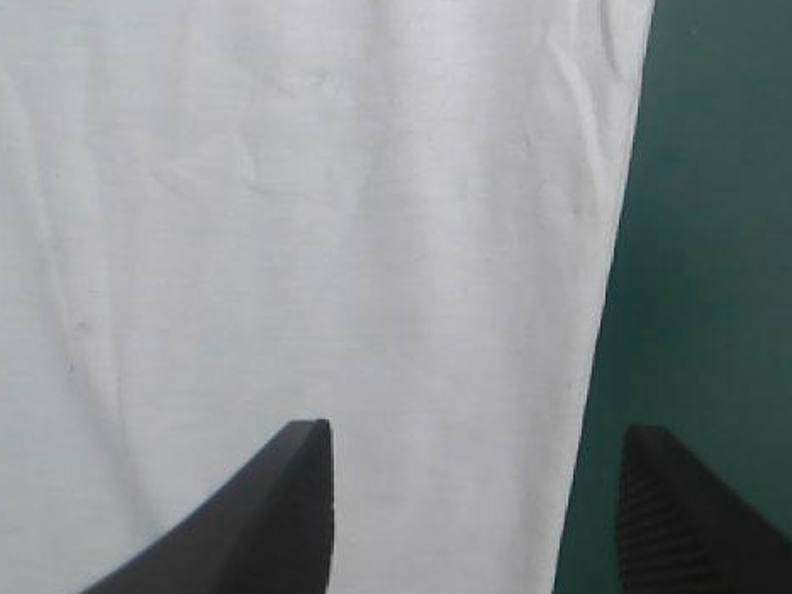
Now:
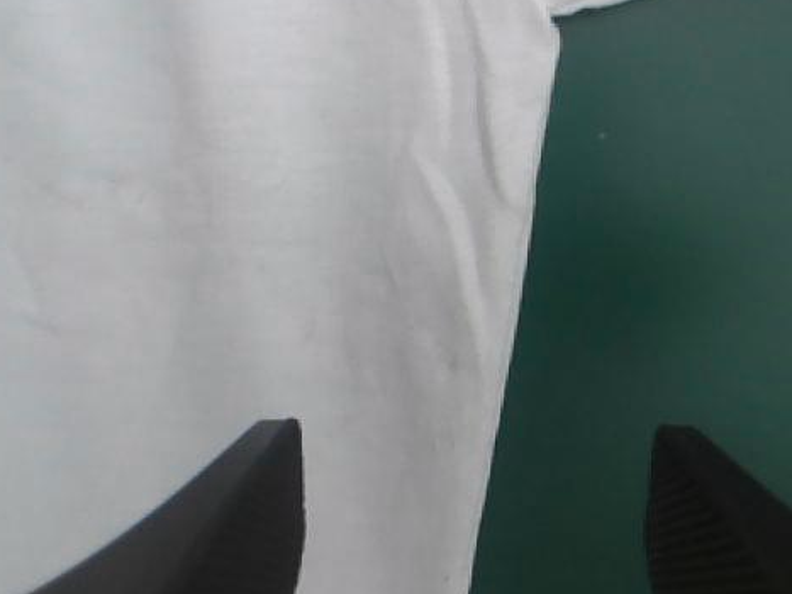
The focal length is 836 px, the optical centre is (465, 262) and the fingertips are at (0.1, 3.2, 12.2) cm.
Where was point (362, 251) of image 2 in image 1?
[506, 123]
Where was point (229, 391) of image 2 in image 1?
[398, 236]
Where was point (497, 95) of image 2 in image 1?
out of view
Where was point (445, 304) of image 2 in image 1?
[571, 161]
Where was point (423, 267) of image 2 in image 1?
[554, 132]
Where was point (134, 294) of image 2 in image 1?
[329, 163]
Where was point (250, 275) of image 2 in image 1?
[420, 144]
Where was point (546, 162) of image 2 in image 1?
[651, 49]
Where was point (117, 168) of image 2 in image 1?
[323, 67]
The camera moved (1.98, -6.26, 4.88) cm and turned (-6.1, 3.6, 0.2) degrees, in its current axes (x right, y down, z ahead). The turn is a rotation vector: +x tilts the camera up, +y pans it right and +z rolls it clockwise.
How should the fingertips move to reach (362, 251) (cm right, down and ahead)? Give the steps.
Same point in image 1: (506, 123)
Lens distortion: small
Without the rotation = (506, 123) rotated by (6.1, -3.6, -0.2) degrees = (453, 30)
Parallax in y = 30 − 251 = -221 px
Pixels from centre = 30 − 262 = -232 px
Depth = (focal length × move down − pixels from centre × move ahead) ÷ parallax = (836 × (-6.26) − (-232) × 4.88) ÷ (-221) = (-5233.36 − (-1132.16)) ÷ (-221) = -4101.2 ÷ (-221) = 18.6 cm
Right of the camera = (x − centre x) × depth ÷ focal length = (362 − 465) × 18.6 ÷ 836 = -2.3 cm
Down from the camera = (y − centre y) × depth ÷ focal length = (251 − 262) × 18.6 ÷ 836 = -0.2 cm
Offset = (right, down, depth) − fingertips = (-2.3, -0.2, 18.6) − (0.1, 3.2, 12.2) = (-2.4, -3.4, 6.4) cm
Is that point where the fingertips would close? no
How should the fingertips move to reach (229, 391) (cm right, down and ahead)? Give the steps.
Same point in image 1: (398, 236)
Lens distortion: small
Without the rotation = (398, 236) rotated by (6.1, -3.6, -0.2) degrees = (344, 146)
Parallax in y = 146 − 391 = -245 px
Pixels from centre = 146 − 262 = -116 px
Depth = (focal length × move down − pixels from centre × move ahead) ÷ parallax = (836 × (-6.26) − (-116) × 4.88) ÷ (-245) = (-5233.36 − (-566.08)) ÷ (-245) = -4667.28 ÷ (-245) = 19.1 cm
Right of the camera = (x − centre x) × depth ÷ focal length = (229 − 465) × 19.1 ÷ 836 = -5.4 cm
Down from the camera = (y − centre y) × depth ÷ focal length = (391 − 262) × 19.1 ÷ 836 = 2.9 cm
Offset = (right, down, depth) − fingertips = (-5.4, 2.9, 19.1) − (0.1, 3.2, 12.2) = (-5.5, -0.3, 6.9) cm
Is that point where the fingertips would close? no
